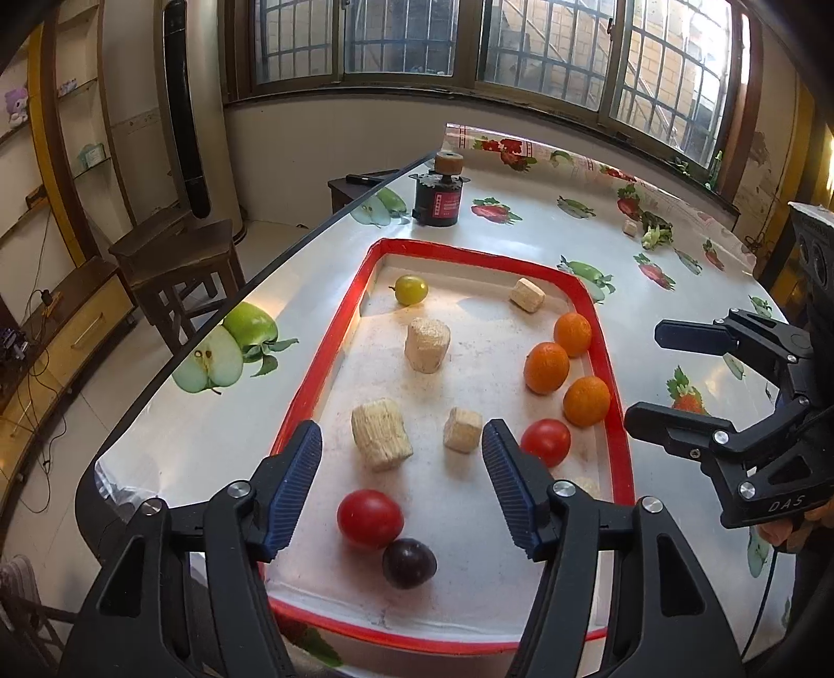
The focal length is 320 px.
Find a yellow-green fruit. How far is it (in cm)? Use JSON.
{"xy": [411, 290], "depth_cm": 26.1}
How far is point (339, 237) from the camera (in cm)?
32.0
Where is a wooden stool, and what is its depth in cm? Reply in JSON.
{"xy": [178, 261], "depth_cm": 82.7}
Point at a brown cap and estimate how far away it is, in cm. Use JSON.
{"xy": [449, 162], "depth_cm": 32.7}
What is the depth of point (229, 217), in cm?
166.2
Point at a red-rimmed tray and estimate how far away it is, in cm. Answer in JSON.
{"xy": [334, 360], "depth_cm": 21.3}
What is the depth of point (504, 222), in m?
0.407
